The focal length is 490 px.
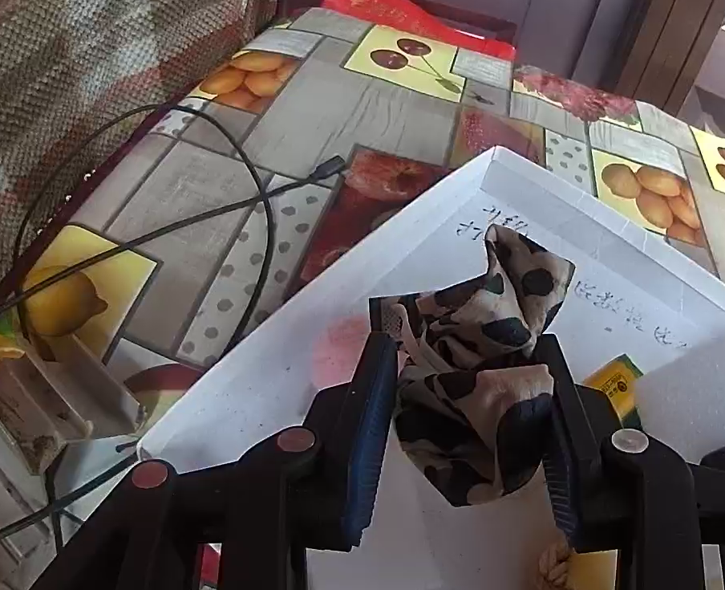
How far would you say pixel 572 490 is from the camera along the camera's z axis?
0.231ft

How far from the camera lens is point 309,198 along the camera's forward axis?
34.2 cm

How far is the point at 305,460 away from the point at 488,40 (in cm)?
81.5

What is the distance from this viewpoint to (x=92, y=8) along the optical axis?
1.080 ft

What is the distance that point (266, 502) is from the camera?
6.9 centimetres

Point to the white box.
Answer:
[276,389]

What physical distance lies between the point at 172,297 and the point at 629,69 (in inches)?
25.50

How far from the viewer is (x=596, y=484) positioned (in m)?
0.069

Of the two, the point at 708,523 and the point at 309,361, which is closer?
the point at 708,523

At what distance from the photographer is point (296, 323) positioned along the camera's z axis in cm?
24.7

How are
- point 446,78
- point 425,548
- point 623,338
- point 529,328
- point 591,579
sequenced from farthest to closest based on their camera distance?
1. point 446,78
2. point 623,338
3. point 425,548
4. point 591,579
5. point 529,328

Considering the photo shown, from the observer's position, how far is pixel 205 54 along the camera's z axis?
479 mm

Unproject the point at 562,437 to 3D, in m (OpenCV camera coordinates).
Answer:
(0.035, 0.027, 0.081)

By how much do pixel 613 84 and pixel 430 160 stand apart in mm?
432

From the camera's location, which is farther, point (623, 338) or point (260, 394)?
point (623, 338)

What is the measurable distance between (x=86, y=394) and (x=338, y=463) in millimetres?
193

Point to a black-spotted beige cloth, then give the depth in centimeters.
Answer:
[480,339], 10.8 centimeters

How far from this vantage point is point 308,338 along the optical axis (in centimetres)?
26.3

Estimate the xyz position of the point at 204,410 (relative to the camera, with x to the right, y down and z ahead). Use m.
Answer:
(-0.072, 0.053, 0.212)
